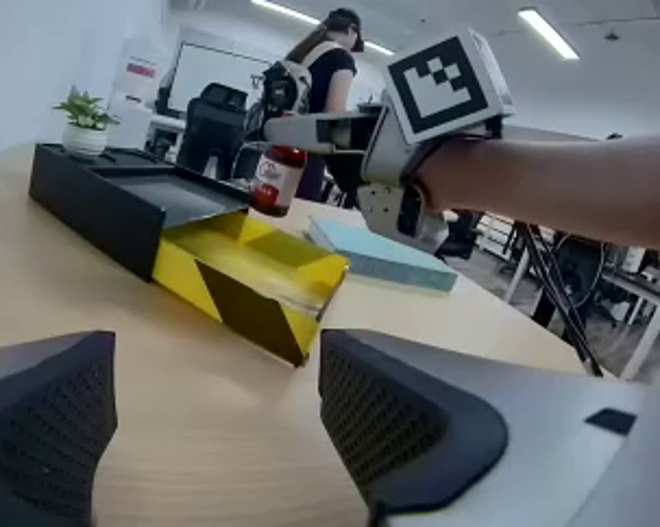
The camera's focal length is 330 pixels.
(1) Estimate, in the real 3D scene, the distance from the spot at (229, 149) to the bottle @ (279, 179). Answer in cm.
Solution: 205.3 cm
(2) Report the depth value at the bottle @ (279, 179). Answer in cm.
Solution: 31.2 cm
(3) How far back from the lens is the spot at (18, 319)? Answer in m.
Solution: 0.179 m
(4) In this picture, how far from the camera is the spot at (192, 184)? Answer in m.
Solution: 0.473 m
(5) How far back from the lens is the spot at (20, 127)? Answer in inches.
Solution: 20.9 in
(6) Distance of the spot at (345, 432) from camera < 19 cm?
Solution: yes
